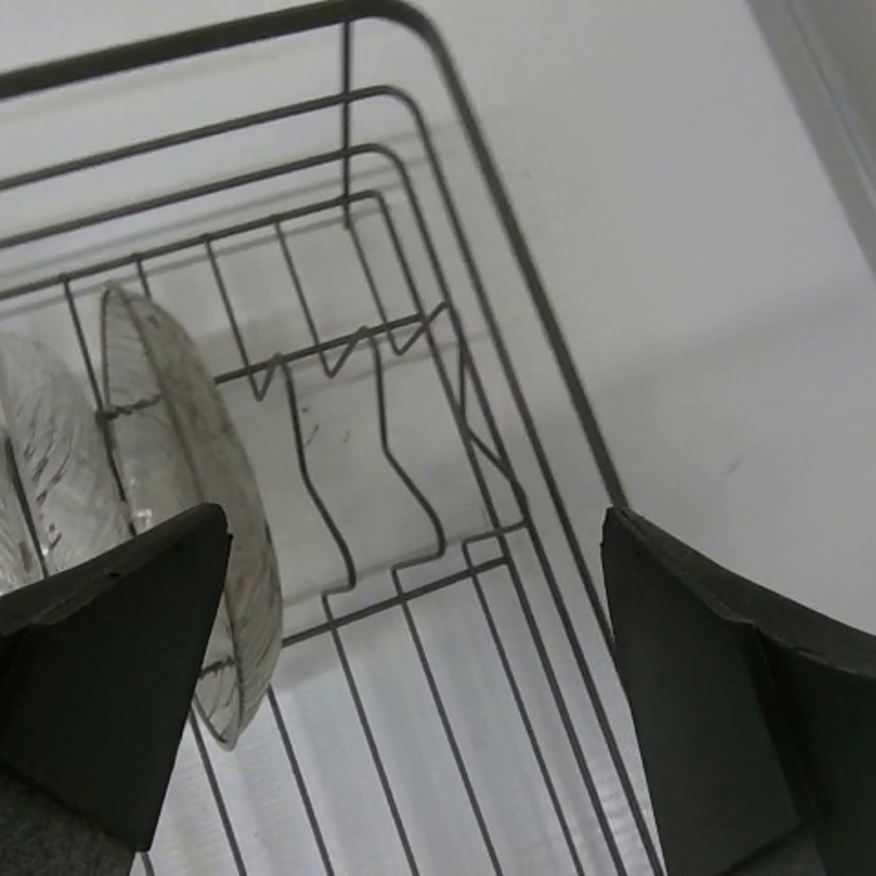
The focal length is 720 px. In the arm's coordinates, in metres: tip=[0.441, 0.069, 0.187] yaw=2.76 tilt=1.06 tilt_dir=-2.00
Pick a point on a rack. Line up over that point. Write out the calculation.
Rack: at (420, 323)
Where the gripper would land: (399, 549)
Offset right in the image ~ 0.008 m
Offset up in the image ~ 0.101 m
Image right, in the arm's axes = (cos(yaw), sin(yaw)) = (cos(2.76), sin(2.76)) = (-0.928, 0.372)
Image up, in the arm's axes = (-sin(yaw), cos(yaw)) = (-0.372, -0.928)
Move = offset right * image right + offset up * image up = 0.008 * (-0.928, 0.372) + 0.101 * (-0.372, -0.928) = (-0.045, -0.091) m
New position = tip + move = (0.441, 0.069) + (-0.045, -0.091) = (0.396, -0.022) m
Length of the move = sqrt((-0.045)**2 + (-0.091)**2) = 0.102 m
Lined up to begin with (within 0.02 m)? 0.102 >= 0.02, so no
